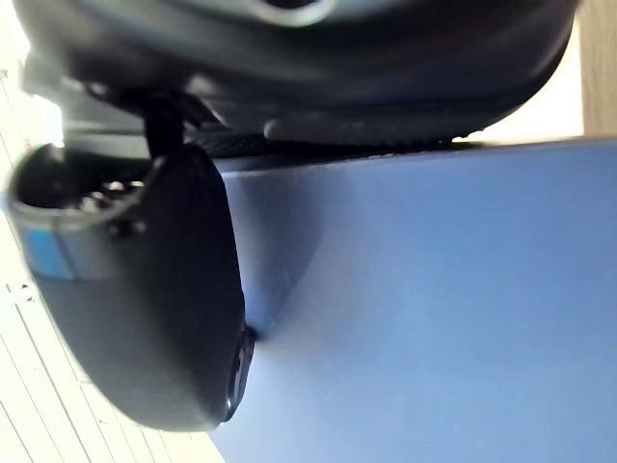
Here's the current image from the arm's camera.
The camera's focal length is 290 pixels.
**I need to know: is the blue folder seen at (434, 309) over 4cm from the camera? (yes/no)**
yes

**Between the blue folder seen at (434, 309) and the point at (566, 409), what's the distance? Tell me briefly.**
Somewhere around 5.0cm.

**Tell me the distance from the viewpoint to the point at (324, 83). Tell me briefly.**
It's roughly 5.3cm from the lens.

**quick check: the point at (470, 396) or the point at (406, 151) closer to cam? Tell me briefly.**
The point at (406, 151) is closer to the camera.

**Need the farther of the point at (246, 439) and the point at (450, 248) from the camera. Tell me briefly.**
The point at (246, 439) is the farther one.

